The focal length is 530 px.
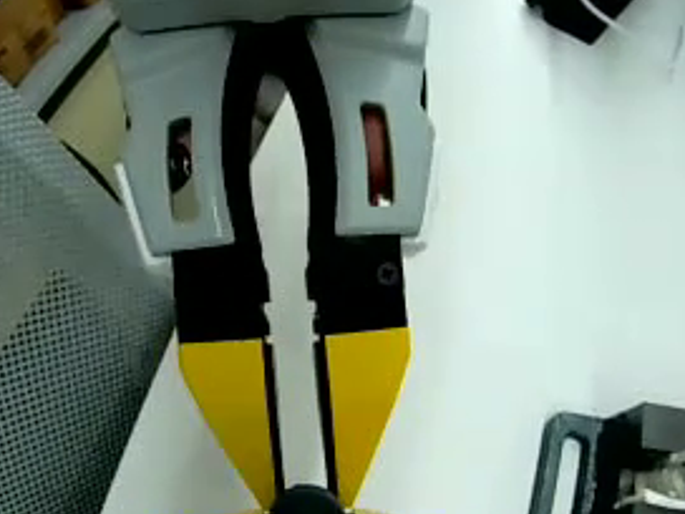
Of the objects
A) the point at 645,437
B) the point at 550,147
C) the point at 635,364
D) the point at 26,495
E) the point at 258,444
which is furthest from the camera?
the point at 550,147

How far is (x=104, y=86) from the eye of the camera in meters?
1.527

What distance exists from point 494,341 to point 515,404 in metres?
0.033

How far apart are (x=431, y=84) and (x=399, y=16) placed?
9.12 inches

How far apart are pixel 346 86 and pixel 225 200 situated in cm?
4.1

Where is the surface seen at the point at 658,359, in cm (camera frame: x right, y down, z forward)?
(16.7, 5.2, 24.2)

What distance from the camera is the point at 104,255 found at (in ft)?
0.780

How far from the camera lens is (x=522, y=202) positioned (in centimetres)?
29.6

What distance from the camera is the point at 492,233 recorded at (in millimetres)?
285

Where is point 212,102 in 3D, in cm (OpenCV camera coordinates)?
(-3.2, -3.9, 12.6)

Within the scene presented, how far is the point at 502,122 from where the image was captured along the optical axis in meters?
0.332

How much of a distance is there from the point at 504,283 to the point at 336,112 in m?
0.171

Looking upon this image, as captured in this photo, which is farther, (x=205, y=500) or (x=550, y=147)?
(x=550, y=147)

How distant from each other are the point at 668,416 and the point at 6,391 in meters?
0.287

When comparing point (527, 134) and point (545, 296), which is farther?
point (527, 134)

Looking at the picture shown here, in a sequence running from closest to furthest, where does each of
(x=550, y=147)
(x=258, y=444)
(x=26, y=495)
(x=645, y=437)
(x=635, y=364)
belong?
(x=258, y=444) → (x=645, y=437) → (x=26, y=495) → (x=635, y=364) → (x=550, y=147)

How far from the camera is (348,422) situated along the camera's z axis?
124 millimetres

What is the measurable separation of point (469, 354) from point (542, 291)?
0.055 metres

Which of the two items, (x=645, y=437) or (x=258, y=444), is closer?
(x=258, y=444)

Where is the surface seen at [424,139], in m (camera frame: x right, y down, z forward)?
(0.021, -0.029, 0.130)

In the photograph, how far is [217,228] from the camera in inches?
4.86

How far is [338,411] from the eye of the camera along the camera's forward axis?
0.124m

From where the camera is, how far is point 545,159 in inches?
12.37
